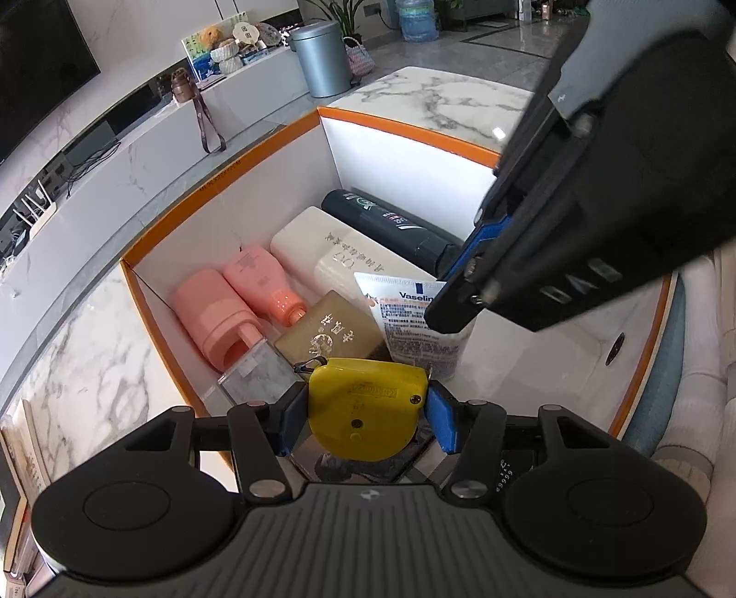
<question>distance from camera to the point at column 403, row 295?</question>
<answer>about 5.9 in</answer>
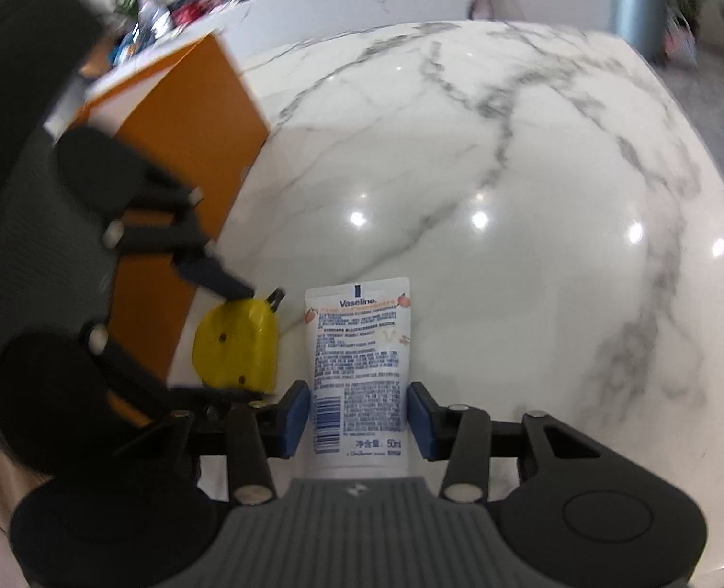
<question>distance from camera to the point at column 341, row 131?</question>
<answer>about 10.9 in</answer>
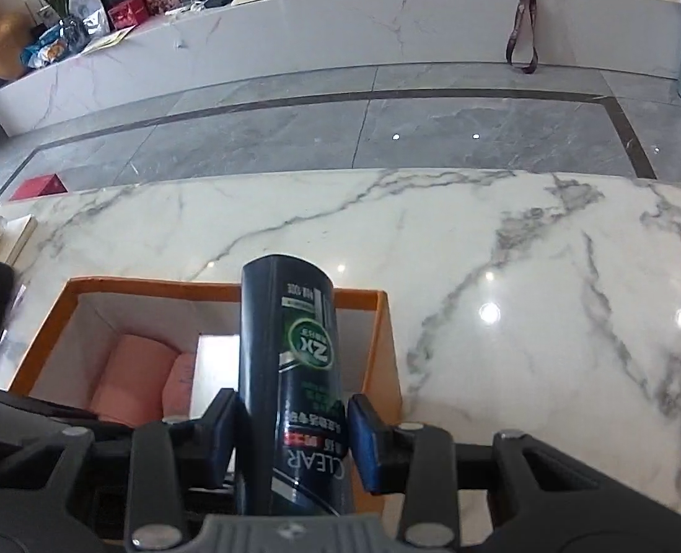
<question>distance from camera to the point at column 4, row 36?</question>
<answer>about 60.5 in</answer>
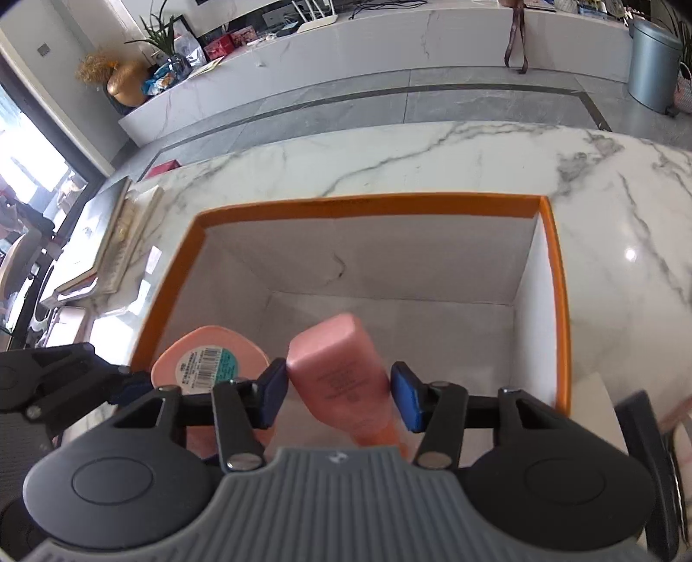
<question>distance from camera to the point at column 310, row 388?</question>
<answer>about 4.9 in</answer>
